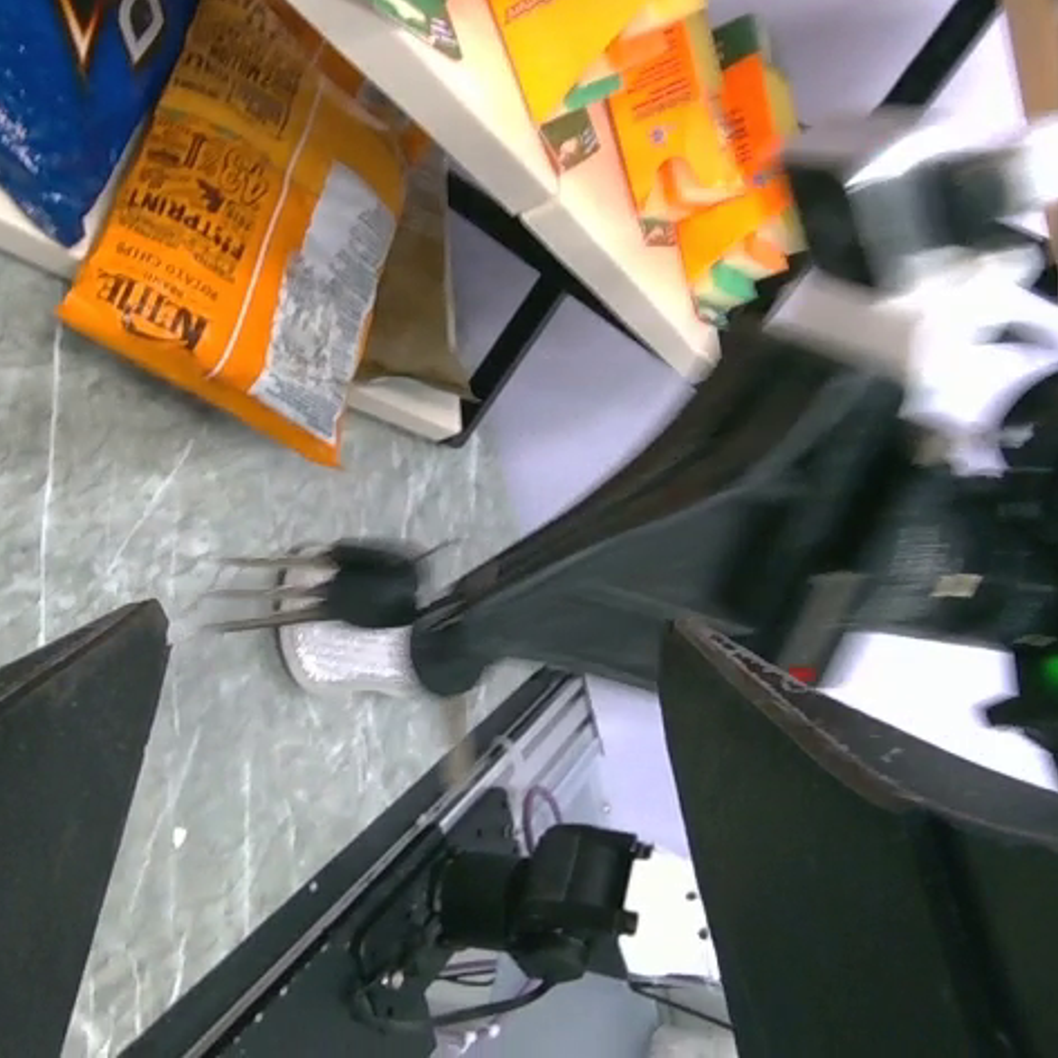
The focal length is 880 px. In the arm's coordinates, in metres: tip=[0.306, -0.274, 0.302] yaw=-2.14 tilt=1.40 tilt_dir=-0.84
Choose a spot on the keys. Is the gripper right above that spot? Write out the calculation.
Keys: at (341, 588)
Going straight down, the gripper lands: left of the picture
Error right in the picture ≈ 0.053 m
Error up in the picture ≈ 0.030 m
Picture right, in the arm's axes = (cos(yaw), sin(yaw)) = (cos(-2.14), sin(-2.14)) = (-0.539, -0.842)
Picture up, in the arm's axes = (-sin(yaw), cos(yaw)) = (0.842, -0.539)
Move = error right × picture right + error up × picture up = 0.053 × (-0.539, -0.842) + 0.030 × (0.842, -0.539) = (-0.003, -0.061) m
Goal = tip + move = (0.306, -0.274) + (-0.003, -0.061) = (0.303, -0.335) m
Distance to move = √((-0.003)² + (-0.061)²) = 0.061 m
Lined up (within 0.02 m)? 0.061 ≥ 0.02, so no
